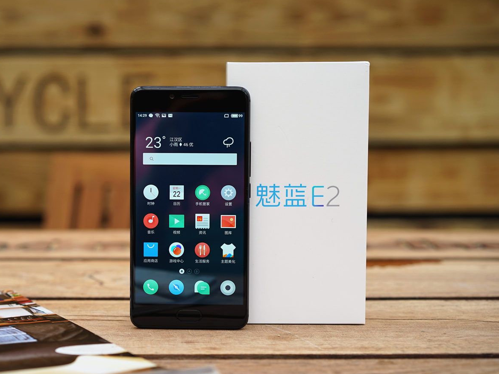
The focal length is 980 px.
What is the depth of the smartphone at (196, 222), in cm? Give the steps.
Edge pixels: (189, 86), (189, 328)
True span across the line of sight ≈ 15.3 cm
Apparent span = 328 - 86 = 242 px
Distance = focal length × true span / apparent span = 980 × 15.3 / 242 = 62.0 cm
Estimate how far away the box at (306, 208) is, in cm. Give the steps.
Edge pixels: (298, 63), (298, 323)
True span across the line of sight ≈ 17.4 cm
Apparent span = 323 - 63 = 260 px
Distance = focal length × true span / apparent span = 980 × 17.4 / 260 = 65.6 cm
